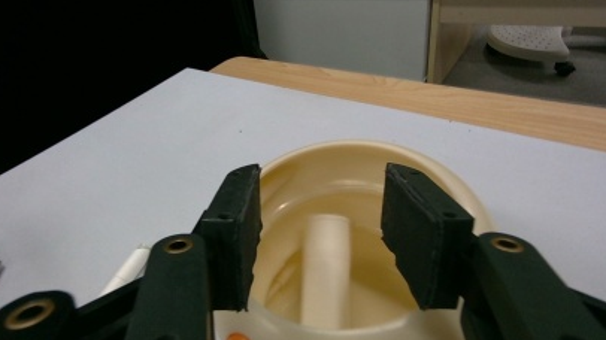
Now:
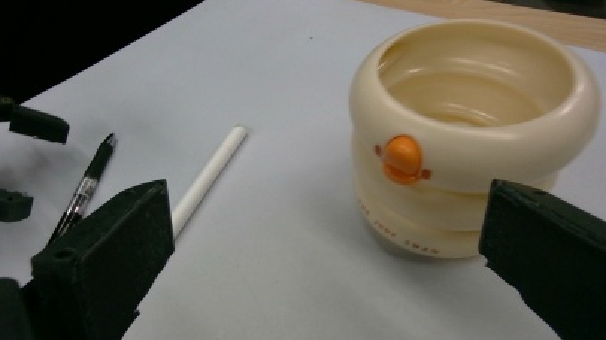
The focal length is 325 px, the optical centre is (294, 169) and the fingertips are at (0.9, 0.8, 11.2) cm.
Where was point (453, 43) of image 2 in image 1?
[339, 165]
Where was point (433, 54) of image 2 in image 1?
[322, 176]
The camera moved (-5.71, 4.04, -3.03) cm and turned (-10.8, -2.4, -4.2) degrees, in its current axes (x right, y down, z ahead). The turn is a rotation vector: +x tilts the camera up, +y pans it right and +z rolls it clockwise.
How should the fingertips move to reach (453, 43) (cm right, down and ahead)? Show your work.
Match in image 1: (339, 165)
Lens distortion: small
With the camera's turn undone = (339, 165) rotated by (10.8, 2.4, 4.2) degrees = (356, 107)
Disparity in x = 356 - 453 = -97 px
Pixels from centre = 356 - 294 = 62 px
Depth = (focal length * move right - pixels from centre * move ahead) / disparity = (325 * (-5.71) - 62 * (-3.03)) / (-97) = (-1855.75 - (-187.86)) / (-97) = -1667.89 / (-97) = 17.2 cm
Right of the camera = (x - centre x) * depth / focal length = (453 - 294) * 17.2 / 325 = 8.4 cm
Down from the camera = (y - centre y) * depth / focal length = (43 - 169) * 17.2 / 325 = -6.7 cm
Offset = (right, down, depth) - fingertips = (8.4, -6.7, 17.2) - (0.9, 0.8, 11.2) = (7.5, -7.5, 6.0) cm
Between the fingers? no
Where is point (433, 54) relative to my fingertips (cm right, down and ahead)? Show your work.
Match in image 1: (322, 176)
Lens distortion: small
With the camera's turn undone = (322, 176) rotated by (10.8, 2.4, 4.2) degrees = (338, 117)
Disparity in x = 338 - 433 = -95 px
Pixels from centre = 338 - 294 = 44 px
Depth = (focal length * move right - pixels from centre * move ahead) / disparity = (325 * (-5.71) - 44 * (-3.03)) / (-95) = (-1855.75 - (-133.32)) / (-95) = -1722.43 / (-95) = 18.1 cm
Right of the camera = (x - centre x) * depth / focal length = (433 - 294) * 18.1 / 325 = 7.7 cm
Down from the camera = (y - centre y) * depth / focal length = (54 - 169) * 18.1 / 325 = -6.4 cm
Offset = (right, down, depth) - fingertips = (7.7, -6.4, 18.1) - (0.9, 0.8, 11.2) = (6.8, -7.2, 6.9) cm
Between the fingers? no
